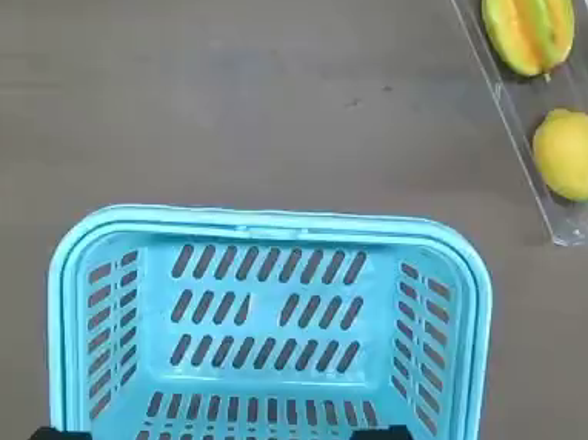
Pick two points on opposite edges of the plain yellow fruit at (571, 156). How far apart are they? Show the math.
True span ~ 8.2 cm
Edges: (571, 111), (571, 200)
Span in the image = 200 - 111 = 89 px
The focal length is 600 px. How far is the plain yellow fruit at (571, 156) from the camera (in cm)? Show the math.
Depth = focal length * true span / span in the image = 600 * 8.2 / 89 = 55.3 cm
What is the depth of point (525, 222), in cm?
59.8
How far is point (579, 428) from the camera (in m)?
0.633
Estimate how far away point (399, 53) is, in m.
0.572
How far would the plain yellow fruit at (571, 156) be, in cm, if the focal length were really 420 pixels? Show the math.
Depth = focal length * true span / span in the image = 420 * 8.2 / 89 = 38.7 cm
